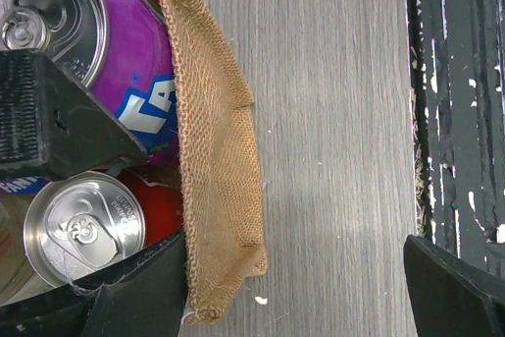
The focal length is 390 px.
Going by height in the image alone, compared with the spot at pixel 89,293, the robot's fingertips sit higher.
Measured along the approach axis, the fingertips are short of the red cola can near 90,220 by 14 millimetres.
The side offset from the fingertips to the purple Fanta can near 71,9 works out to 66 millimetres to the left.
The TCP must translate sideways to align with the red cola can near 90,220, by 90 millimetres to the left.
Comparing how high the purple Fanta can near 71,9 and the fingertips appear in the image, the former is higher.
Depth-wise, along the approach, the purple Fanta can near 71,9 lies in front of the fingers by 31 millimetres.
